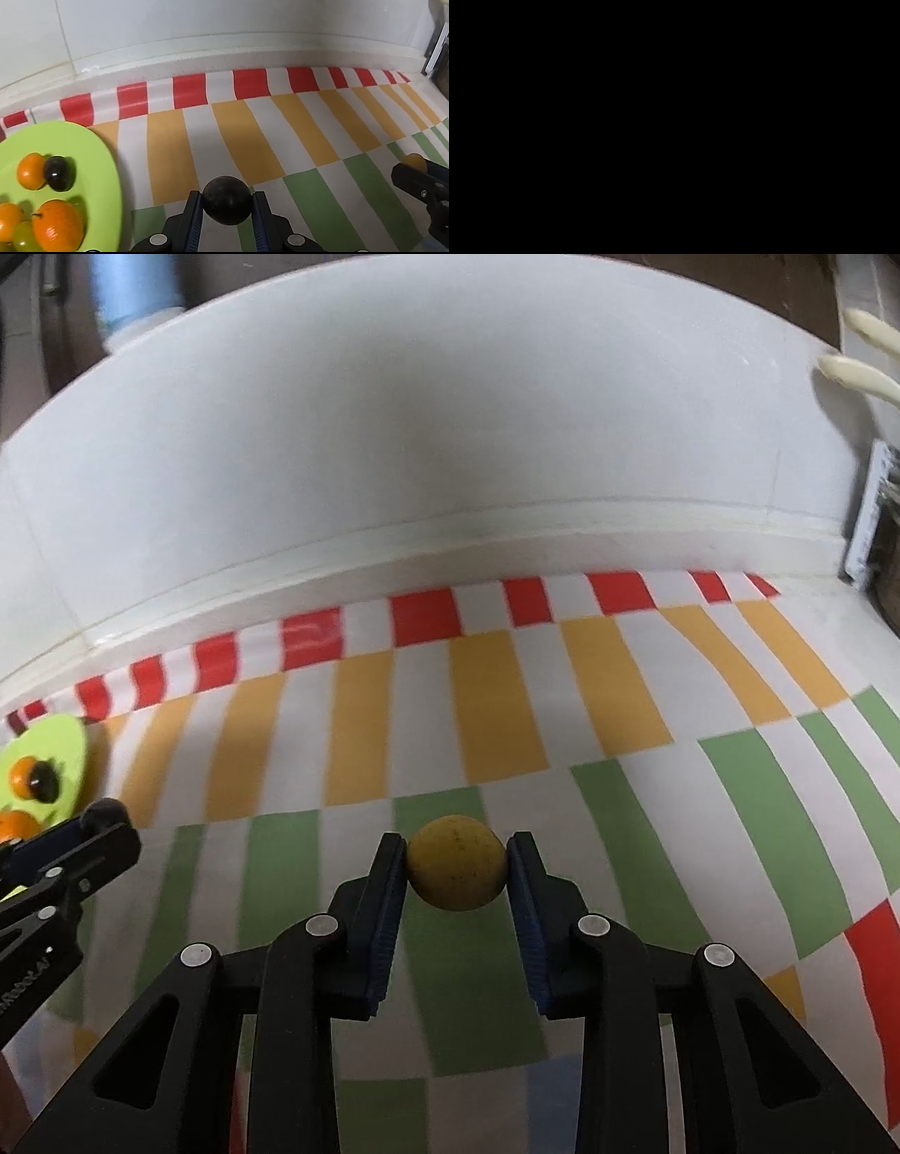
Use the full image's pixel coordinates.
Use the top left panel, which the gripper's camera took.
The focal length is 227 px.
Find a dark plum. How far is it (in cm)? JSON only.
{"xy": [226, 200], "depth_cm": 11.0}
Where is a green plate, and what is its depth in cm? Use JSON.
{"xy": [96, 170], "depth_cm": 16.1}
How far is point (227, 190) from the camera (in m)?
0.11
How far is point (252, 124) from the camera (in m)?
0.23
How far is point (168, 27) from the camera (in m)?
0.22
